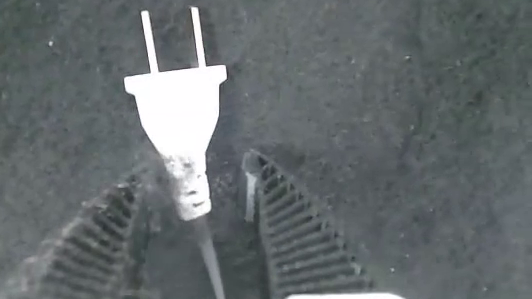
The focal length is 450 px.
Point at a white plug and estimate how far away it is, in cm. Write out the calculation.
Location: (179, 112)
Edges: (142, 126), (219, 93)
Size in the image = √((219 - 142)² + (126 - 93)²) = 84 px
Actual size ≈ 2.1 cm
Distance from the camera = focal length × actual size / size in the image = 450 × 2.1 / 84 = 11.2 cm
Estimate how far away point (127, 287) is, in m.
0.094
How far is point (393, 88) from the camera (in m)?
0.125
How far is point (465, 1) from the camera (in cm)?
12.0
